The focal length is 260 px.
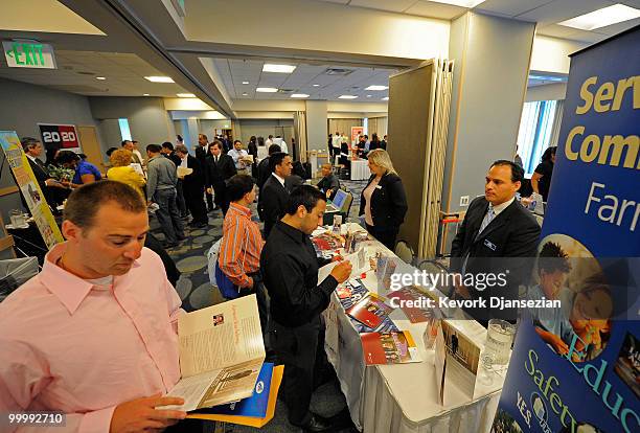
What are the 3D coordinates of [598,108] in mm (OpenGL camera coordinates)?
(710, 276, -664)

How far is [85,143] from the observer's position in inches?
326

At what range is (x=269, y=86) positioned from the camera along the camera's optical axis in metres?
7.38

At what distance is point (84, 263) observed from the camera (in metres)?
0.81

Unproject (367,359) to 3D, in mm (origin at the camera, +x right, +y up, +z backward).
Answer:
(238, -713, -1303)

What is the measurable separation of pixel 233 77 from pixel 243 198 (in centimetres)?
526

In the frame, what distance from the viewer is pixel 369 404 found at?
1.40 m

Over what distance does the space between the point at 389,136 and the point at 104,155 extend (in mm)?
9890

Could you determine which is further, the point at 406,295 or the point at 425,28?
the point at 425,28

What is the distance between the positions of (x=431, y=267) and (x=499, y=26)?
2983 mm

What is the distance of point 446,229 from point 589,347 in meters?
3.23

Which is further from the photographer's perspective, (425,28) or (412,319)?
(425,28)

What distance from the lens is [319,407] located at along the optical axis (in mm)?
1858

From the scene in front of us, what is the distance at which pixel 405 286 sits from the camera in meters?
1.91

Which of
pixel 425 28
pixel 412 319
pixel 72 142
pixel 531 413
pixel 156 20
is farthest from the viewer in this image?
pixel 72 142

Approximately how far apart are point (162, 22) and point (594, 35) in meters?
5.43

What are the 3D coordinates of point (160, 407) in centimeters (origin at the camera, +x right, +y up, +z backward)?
(-49, -59, -80)

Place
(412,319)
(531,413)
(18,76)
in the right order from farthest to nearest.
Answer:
1. (18,76)
2. (412,319)
3. (531,413)

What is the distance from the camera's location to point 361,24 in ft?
9.55

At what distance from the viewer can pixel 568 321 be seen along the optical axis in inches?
29.0

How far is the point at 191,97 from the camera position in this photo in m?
9.32

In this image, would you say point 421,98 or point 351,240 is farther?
point 421,98

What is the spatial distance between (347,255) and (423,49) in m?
2.71
